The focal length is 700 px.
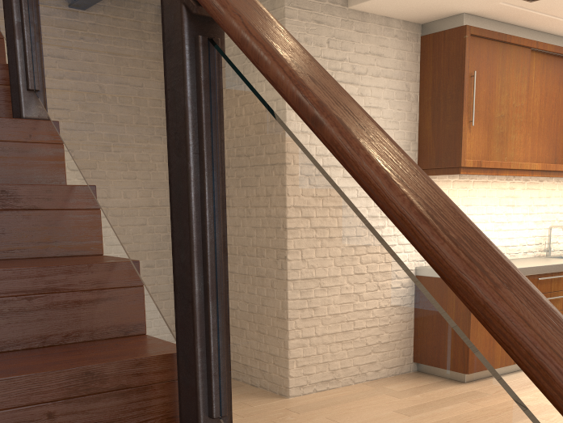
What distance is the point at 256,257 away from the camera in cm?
128

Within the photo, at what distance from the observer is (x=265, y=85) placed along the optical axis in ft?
17.4

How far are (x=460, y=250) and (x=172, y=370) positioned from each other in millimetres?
897

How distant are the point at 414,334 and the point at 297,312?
0.89ft

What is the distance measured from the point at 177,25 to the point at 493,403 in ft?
3.03

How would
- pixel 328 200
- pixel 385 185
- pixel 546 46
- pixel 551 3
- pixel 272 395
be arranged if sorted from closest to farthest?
1. pixel 385 185
2. pixel 328 200
3. pixel 272 395
4. pixel 551 3
5. pixel 546 46

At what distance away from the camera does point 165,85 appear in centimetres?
146

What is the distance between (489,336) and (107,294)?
4.42 metres

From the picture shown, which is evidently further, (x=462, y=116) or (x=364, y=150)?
(x=462, y=116)

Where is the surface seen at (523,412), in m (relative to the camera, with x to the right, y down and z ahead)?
(0.29, 0.24, 0.82)

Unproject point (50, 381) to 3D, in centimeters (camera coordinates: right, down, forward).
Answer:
(-47, 34, 141)

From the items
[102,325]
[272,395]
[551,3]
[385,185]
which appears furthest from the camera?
[551,3]

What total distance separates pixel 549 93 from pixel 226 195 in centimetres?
556

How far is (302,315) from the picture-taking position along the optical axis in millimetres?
1174

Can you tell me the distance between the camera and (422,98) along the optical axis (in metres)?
5.85

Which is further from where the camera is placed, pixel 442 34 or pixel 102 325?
pixel 442 34

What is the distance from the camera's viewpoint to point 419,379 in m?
0.96

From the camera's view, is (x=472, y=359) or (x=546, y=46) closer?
(x=472, y=359)

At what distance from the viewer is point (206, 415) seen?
55.5 inches

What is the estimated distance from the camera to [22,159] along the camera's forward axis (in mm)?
2131

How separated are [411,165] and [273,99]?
4268 mm

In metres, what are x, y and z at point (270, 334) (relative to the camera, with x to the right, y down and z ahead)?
(-0.02, 0.22, 1.25)

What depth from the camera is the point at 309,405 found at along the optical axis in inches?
45.7
